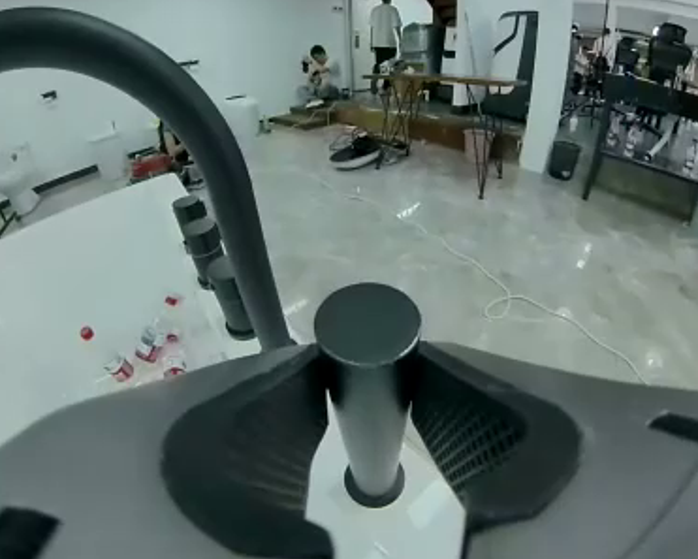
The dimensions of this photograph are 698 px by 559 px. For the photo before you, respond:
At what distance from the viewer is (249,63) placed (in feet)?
10.613

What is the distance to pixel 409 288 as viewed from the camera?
1.185 meters

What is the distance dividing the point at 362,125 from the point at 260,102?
5.757ft

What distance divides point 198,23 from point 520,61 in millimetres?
3959

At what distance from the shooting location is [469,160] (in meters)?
2.219

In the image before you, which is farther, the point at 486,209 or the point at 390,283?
the point at 486,209

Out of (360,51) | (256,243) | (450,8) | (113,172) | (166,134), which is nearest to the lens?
(256,243)

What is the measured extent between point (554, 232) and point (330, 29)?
186.35 inches

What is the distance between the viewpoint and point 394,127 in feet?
9.493

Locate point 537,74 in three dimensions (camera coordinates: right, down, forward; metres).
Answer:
(1.484, -1.524, 1.552)

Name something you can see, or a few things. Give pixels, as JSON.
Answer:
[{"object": "dark arched faucet spout", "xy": [47, 46]}, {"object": "dark upright cylinder", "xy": [369, 367]}]

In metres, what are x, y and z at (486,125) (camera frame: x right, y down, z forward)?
(1.173, -1.263, 1.992)

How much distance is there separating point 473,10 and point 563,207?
210.1 centimetres

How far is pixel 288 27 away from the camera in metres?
3.197

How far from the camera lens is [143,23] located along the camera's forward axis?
7.087ft

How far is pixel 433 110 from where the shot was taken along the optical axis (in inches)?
104.62

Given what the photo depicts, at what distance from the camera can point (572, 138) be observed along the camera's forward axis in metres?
1.788

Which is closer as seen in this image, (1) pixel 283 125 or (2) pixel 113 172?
(2) pixel 113 172
